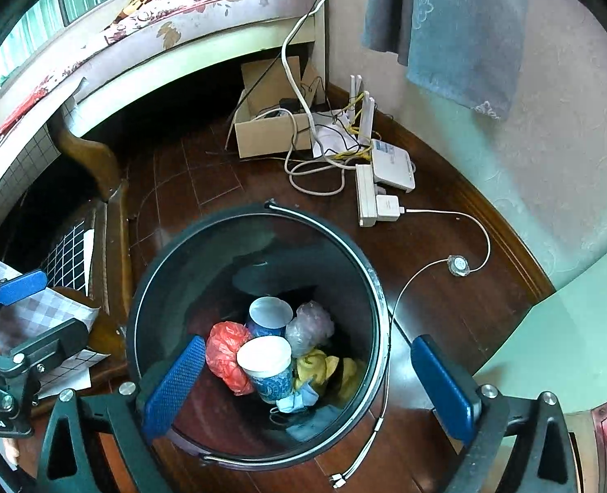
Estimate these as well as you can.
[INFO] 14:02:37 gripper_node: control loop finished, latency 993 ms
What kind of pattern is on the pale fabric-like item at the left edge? A checked pattern
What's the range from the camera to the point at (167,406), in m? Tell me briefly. Somewhere near 0.07 metres.
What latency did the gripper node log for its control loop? The logged latency was 993 ms.
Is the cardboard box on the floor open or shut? The cardboard box is open.
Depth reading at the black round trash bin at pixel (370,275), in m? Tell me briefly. Close to 0.20 metres.
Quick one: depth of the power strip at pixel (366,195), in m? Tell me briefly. 0.49 metres, roughly.
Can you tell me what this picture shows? A robot's or hand-held gripper's jaws are around a dark round bin holding paper cups and crumpled plastic, on a dark wooden floor near a cardboard box, cables and white network devices.
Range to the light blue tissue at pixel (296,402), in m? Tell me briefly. 0.29 metres or so.
